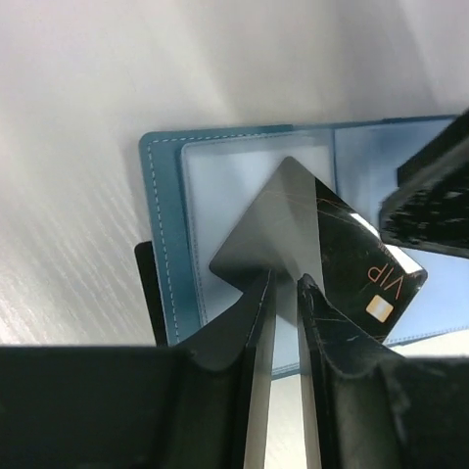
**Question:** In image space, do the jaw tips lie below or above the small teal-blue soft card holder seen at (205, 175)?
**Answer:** below

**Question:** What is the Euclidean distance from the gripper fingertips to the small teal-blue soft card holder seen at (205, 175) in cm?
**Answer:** 5.1 cm

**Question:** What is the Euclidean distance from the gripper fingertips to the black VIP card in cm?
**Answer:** 2.3 cm

